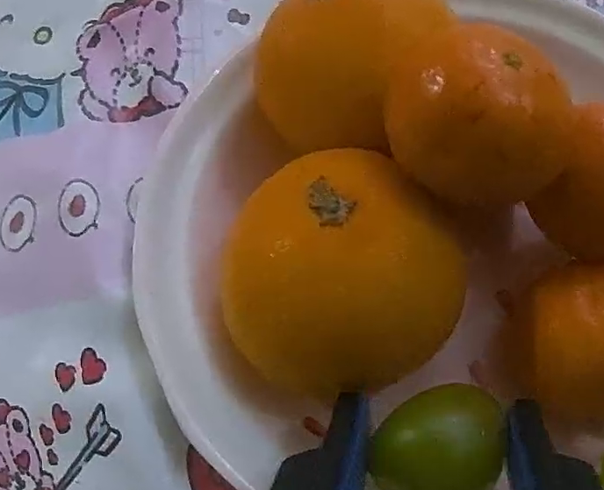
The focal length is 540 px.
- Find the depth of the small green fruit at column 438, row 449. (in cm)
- About 10 centimetres
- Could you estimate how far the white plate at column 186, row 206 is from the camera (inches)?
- About 6 inches
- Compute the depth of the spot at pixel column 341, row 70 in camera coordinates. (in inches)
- About 5 inches
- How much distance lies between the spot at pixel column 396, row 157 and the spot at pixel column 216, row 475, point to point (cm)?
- About 9 centimetres
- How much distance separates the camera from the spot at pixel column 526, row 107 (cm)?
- About 10 centimetres
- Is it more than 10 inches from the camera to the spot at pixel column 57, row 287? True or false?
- False
